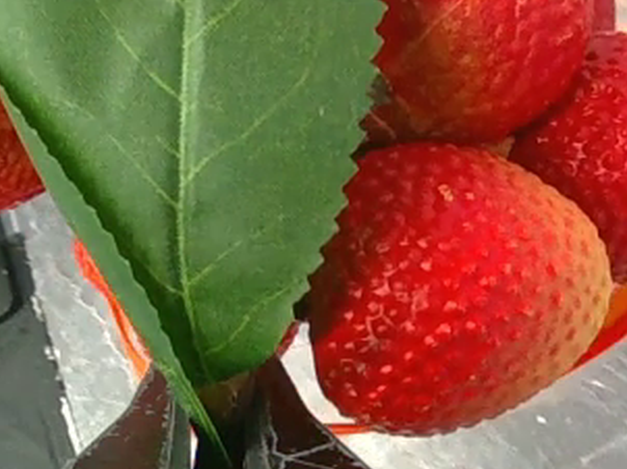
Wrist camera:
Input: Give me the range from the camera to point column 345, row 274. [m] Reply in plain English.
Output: 0.093 m, roughly.
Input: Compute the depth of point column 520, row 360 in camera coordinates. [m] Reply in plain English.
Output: I'd say 0.093 m.
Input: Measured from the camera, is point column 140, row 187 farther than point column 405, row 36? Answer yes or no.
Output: no
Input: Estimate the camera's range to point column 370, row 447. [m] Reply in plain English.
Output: Roughly 0.370 m.
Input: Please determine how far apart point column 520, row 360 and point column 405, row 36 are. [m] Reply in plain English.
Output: approx 0.041 m
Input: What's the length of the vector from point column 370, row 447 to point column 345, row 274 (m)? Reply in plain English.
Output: About 0.292 m, straight-line.
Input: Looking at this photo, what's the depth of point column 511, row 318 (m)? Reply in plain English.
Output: It's 0.091 m away.
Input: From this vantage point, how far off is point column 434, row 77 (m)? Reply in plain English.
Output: About 0.102 m from the camera.
